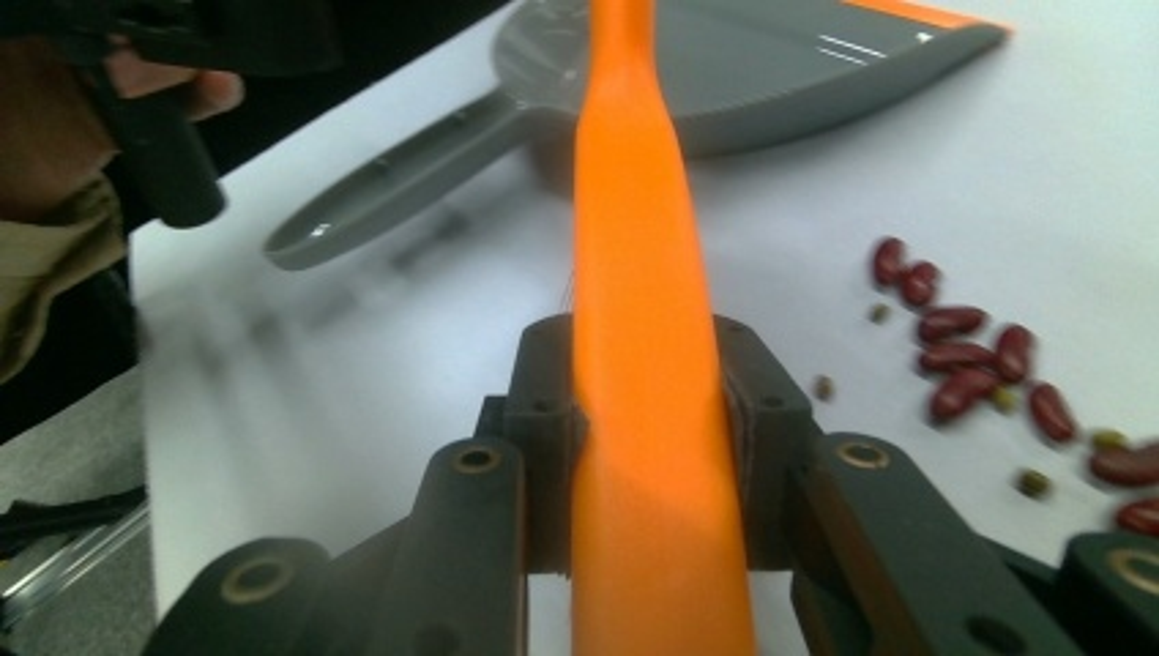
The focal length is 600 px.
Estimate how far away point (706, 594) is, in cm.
6.6
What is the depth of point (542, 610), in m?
0.135
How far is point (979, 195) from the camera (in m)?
0.170
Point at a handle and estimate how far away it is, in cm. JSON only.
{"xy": [433, 162], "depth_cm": 20.1}
